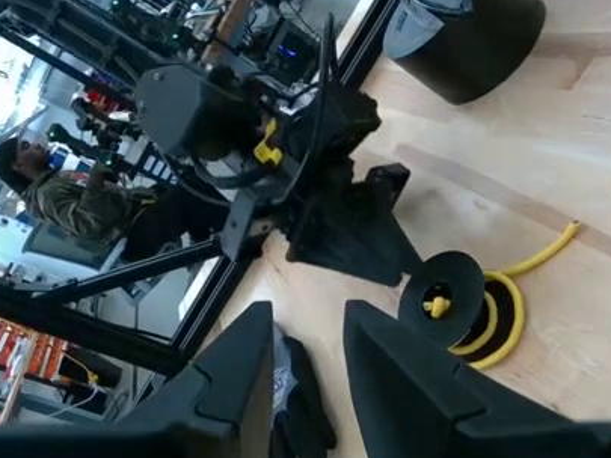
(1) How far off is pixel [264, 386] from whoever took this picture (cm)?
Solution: 7.9 cm
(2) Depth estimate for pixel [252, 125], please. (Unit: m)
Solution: 0.359 m
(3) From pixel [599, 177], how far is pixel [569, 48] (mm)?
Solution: 121 mm
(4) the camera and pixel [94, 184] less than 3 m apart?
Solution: yes
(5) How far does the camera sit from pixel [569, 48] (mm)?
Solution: 366 mm
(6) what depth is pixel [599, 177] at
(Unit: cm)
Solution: 29.7 cm
